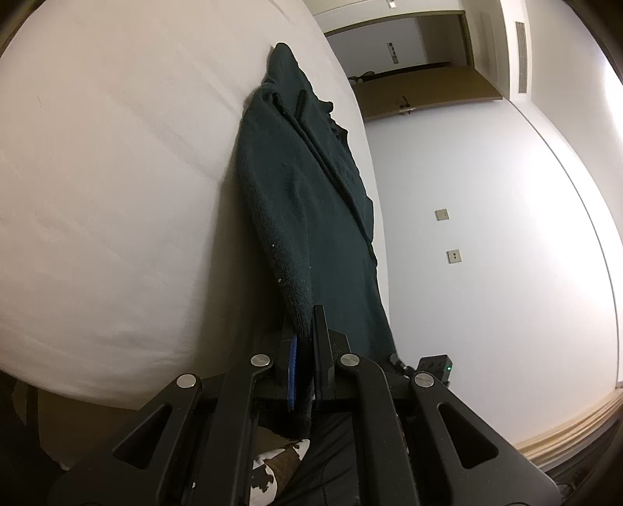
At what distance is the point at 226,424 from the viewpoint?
4.8cm

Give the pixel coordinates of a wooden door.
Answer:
(420, 91)

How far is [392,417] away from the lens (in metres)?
0.05

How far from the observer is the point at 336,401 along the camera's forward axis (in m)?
0.06

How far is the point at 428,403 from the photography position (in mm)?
55

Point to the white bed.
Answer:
(117, 175)

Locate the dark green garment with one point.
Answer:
(311,202)

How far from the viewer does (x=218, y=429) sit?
46mm
